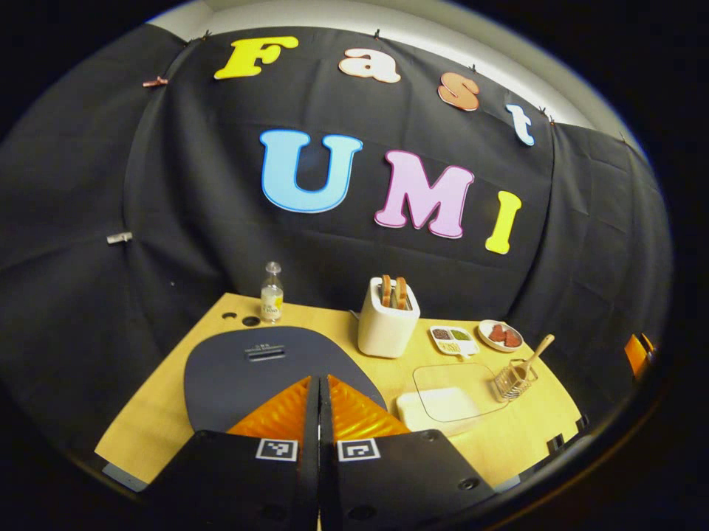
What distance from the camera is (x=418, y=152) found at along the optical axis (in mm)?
711

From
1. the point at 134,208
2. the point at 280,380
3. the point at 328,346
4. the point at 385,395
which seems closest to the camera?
the point at 280,380

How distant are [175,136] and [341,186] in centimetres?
63.5

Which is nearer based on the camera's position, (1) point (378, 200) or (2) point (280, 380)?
(2) point (280, 380)

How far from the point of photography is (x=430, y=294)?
89.0cm

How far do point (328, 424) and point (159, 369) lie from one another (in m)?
0.494

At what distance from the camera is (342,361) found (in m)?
0.289

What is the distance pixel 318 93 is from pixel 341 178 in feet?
1.227

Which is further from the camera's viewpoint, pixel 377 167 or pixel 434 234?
pixel 434 234

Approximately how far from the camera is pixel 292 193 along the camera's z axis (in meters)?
0.696

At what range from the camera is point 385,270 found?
2.725 feet

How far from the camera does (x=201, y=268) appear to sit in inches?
27.30

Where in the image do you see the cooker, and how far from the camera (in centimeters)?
(275, 365), 25.1 centimeters

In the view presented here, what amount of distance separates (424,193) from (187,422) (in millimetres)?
949

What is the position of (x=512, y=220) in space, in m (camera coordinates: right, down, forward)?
(0.700, -0.218, 0.841)

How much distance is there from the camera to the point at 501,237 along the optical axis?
2.806 feet

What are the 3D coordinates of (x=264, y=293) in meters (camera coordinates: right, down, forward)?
(-0.248, 0.087, 0.610)

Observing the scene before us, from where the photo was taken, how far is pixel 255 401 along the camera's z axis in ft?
0.623
